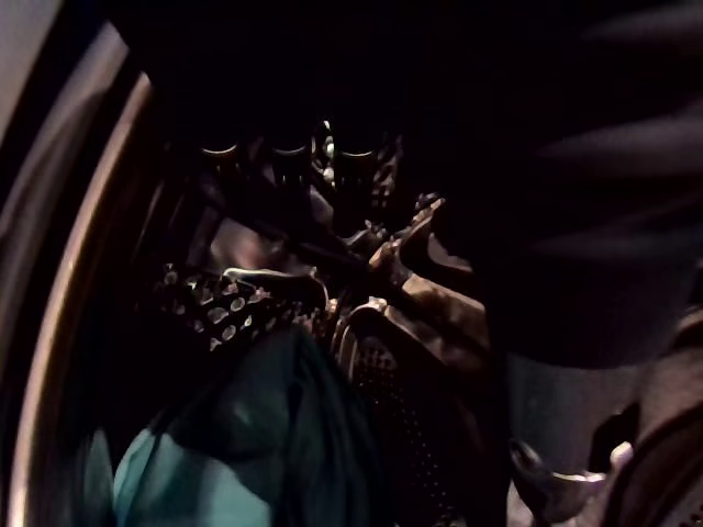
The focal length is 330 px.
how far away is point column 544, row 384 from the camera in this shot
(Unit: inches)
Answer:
around 3.3 in
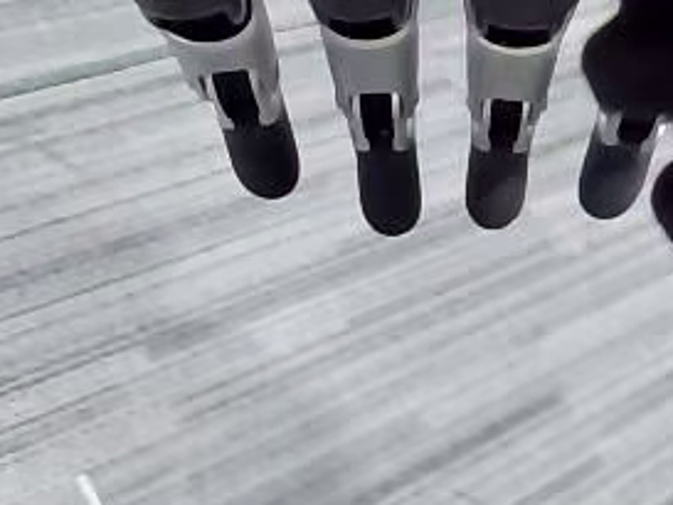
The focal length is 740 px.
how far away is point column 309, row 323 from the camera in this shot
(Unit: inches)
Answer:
around 25.2 in
